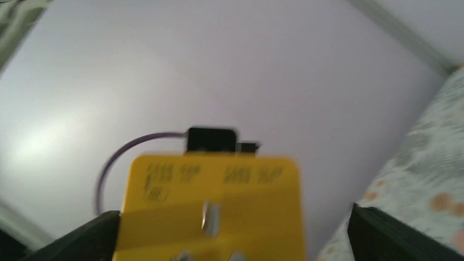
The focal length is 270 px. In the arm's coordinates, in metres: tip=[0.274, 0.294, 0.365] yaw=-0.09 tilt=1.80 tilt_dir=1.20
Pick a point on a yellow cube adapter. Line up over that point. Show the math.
Yellow cube adapter: at (211, 223)
Going straight down, the gripper lands at: (242, 224)
Gap right in the picture ≈ -0.003 m
Gap up in the picture ≈ -0.008 m
Picture right, in the arm's axes = (cos(yaw), sin(yaw)) = (cos(-0.09), sin(-0.09)) = (0.996, -0.090)
Picture up, in the arm's axes = (-sin(yaw), cos(yaw)) = (0.090, 0.996)
Move = gap right × picture right + gap up × picture up = -0.003 × (0.996, -0.090) + (-0.008) × (0.090, 0.996) = (-0.004, -0.008) m
Target = tip + move = (0.274, 0.294) + (-0.004, -0.008) = (0.270, 0.286) m
Distance to move = √((-0.004)² + (-0.008)²) = 0.009 m
Lined up before the move (within 0.02 m)? 0.009 < 0.02, so yes
